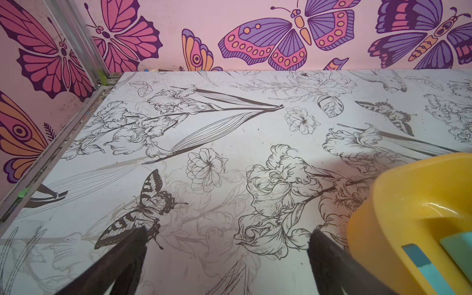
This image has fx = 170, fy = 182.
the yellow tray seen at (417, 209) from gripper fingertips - 22.2 cm
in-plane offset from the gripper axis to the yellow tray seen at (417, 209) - right by 20.4 cm / down by 5.3 cm
